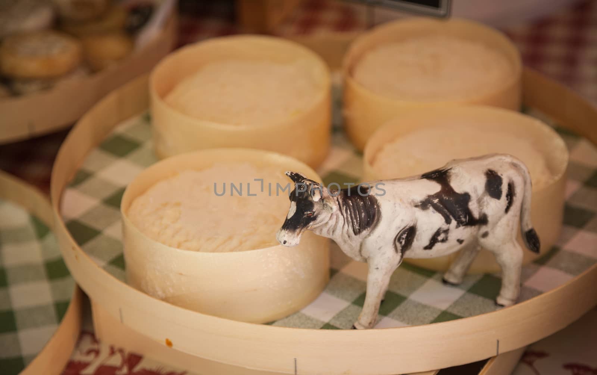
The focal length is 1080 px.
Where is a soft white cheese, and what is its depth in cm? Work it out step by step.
Position in the image: (455, 146)
Edges: (380, 150), (541, 153)
Apparent size = √((541 − 380)² + (153 − 150)²) = 161 px
Real size ≈ 9.9 cm
Depth = focal length × real size / apparent size = 1080 × 9.9 / 161 = 66.4 cm
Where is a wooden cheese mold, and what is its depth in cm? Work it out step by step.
Position in the image: (224, 270)
Edges: (121, 211), (321, 290)
Apparent size = √((321 − 121)² + (290 − 211)²) = 215 px
Real size ≈ 11.8 cm
Depth = focal length × real size / apparent size = 1080 × 11.8 / 215 = 59.3 cm
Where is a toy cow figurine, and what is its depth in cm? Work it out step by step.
Position in the image: (421, 222)
Edges: (278, 231), (529, 217)
Apparent size = √((529 − 278)² + (231 − 217)²) = 251 px
Real size ≈ 13.1 cm
Depth = focal length × real size / apparent size = 1080 × 13.1 / 251 = 56.4 cm
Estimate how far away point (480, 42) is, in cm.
80.9
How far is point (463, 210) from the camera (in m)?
0.563
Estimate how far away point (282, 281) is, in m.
0.591
